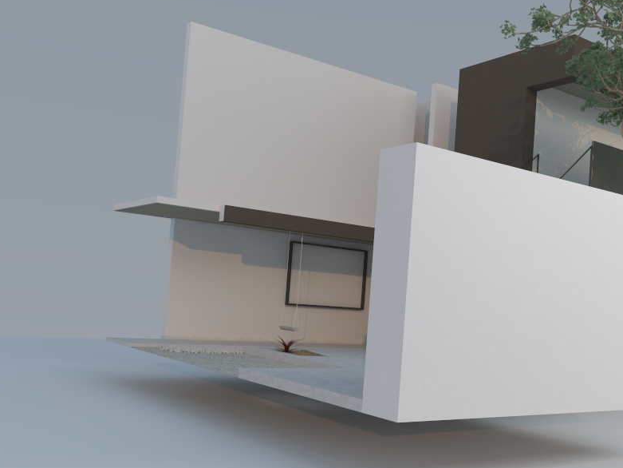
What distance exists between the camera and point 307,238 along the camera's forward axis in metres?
14.5

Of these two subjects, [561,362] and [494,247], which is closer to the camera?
[494,247]

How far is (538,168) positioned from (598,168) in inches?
45.6

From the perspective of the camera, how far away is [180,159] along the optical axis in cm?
1297

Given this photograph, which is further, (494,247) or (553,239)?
(553,239)

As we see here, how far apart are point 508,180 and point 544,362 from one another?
1.85 m

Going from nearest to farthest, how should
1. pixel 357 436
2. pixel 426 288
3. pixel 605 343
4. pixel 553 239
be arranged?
pixel 426 288 < pixel 553 239 < pixel 605 343 < pixel 357 436

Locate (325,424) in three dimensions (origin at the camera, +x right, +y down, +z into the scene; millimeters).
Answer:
(185, 2468, 9026)

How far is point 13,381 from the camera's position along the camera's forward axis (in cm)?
1095

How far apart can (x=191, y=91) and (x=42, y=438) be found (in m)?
7.63

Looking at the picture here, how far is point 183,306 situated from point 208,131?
129 inches

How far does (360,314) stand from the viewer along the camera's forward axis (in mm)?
15152

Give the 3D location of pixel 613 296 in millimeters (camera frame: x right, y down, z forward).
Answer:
(3288, 678, 7527)

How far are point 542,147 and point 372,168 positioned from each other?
377 cm

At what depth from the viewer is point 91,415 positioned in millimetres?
8557

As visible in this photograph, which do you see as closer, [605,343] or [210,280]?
[605,343]

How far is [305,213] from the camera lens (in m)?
14.4

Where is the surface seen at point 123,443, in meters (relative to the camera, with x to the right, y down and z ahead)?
(-1.92, 2.14, 7.16)

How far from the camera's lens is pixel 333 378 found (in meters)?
7.65

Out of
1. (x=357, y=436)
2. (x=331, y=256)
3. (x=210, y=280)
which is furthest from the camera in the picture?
(x=331, y=256)

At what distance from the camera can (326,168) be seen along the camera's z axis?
14777 millimetres

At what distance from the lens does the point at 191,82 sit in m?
13.1

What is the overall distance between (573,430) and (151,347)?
260 inches
